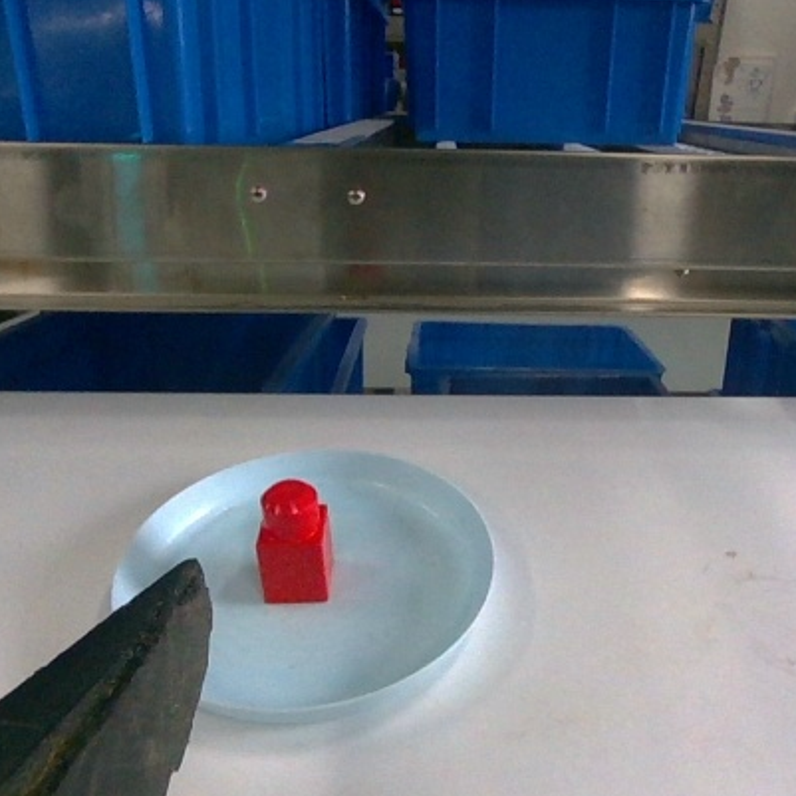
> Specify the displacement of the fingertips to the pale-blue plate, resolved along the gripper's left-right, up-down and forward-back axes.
1.5 inches to the left; 8.0 inches down; 8.2 inches forward
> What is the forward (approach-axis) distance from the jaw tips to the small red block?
8.1 inches
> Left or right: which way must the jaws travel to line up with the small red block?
left
